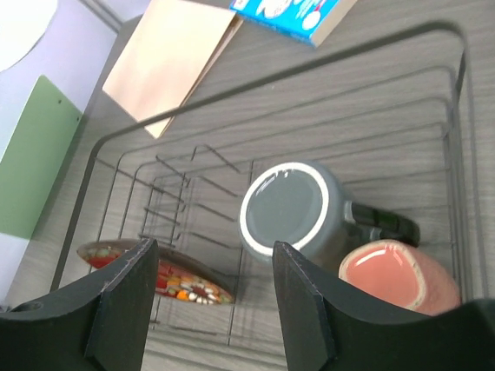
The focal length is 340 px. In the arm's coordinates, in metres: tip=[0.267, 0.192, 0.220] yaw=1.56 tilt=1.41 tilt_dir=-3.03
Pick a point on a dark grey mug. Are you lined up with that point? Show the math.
Dark grey mug: pixel (297, 204)
Going straight down, the gripper lands at: (356, 318)
Offset right in the image ≈ 0.005 m (as if seen from straight overhead; perspective puts the point's pixel left of the landing spot)
Offset up in the image ≈ 0.060 m
Image right, in the arm's axes = (cos(yaw), sin(yaw)) = (cos(1.56), sin(1.56)) = (0.011, 1.000)
Image up, in the arm's axes = (-sin(yaw), cos(yaw)) = (-1.000, 0.011)
Move = offset right × image right + offset up × image up = 0.005 × (0.011, 1.000) + 0.060 × (-1.000, 0.011) = (-0.060, 0.006) m
Goal = tip + move = (0.267, 0.192) + (-0.060, 0.006) = (0.207, 0.198) m
Distance to move = √((-0.060)² + 0.006²) = 0.060 m
Lined up (within 0.02 m)? 0.060 ≥ 0.02, so no
